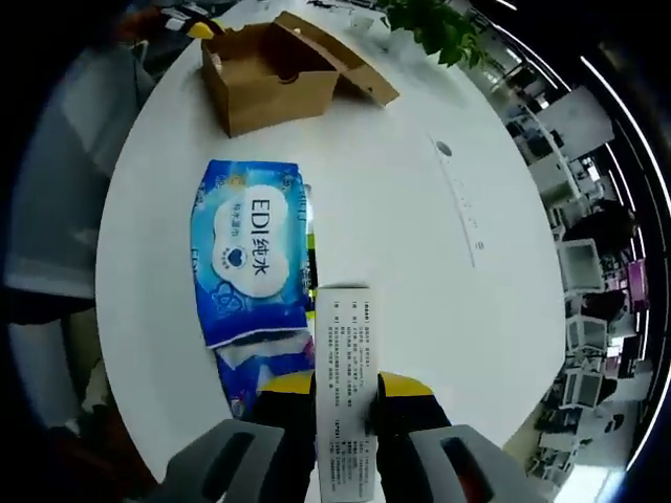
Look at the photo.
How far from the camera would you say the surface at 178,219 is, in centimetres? 19.5 cm
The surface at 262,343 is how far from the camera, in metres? 0.169 m
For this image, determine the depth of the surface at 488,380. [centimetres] 30.6 cm
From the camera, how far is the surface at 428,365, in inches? 10.5 in
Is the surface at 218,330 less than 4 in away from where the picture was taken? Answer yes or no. no
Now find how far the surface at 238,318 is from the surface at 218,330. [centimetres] 2.2 cm
